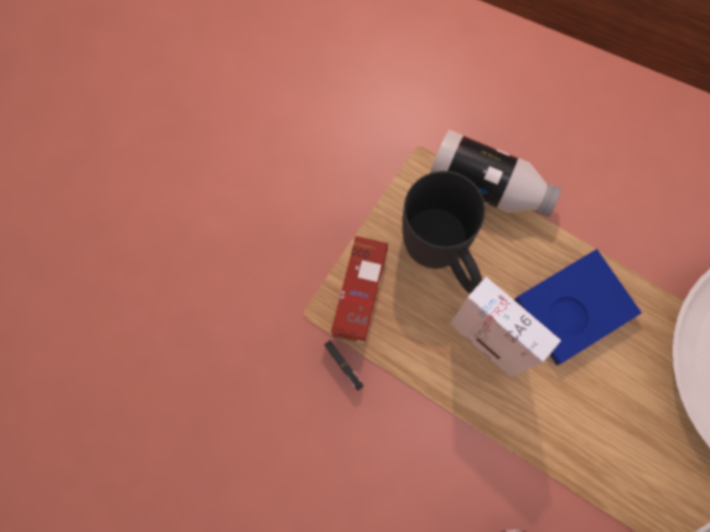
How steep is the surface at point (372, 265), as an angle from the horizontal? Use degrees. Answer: 0
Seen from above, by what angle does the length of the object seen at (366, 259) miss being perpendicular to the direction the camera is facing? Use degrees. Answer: 76
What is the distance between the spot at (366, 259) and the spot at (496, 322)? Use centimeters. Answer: 15.7
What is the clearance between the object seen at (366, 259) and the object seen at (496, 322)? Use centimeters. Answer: 7.4
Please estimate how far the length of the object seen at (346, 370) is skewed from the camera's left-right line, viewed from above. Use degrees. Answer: 53
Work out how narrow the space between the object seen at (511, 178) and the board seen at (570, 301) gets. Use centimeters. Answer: 4.9
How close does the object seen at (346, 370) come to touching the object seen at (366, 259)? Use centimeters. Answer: 0.6
